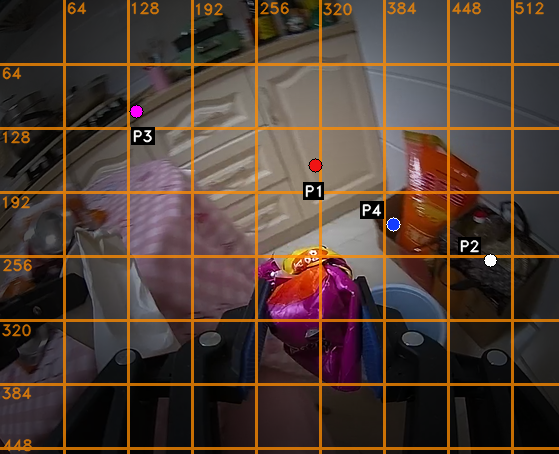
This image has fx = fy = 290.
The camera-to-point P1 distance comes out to 109.4 centimeters.
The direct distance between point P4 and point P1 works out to 37.7 centimeters.
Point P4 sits 99.9 centimeters from the camera.
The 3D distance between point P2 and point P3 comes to 108.9 centimeters.
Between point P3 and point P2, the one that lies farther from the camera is point P3.
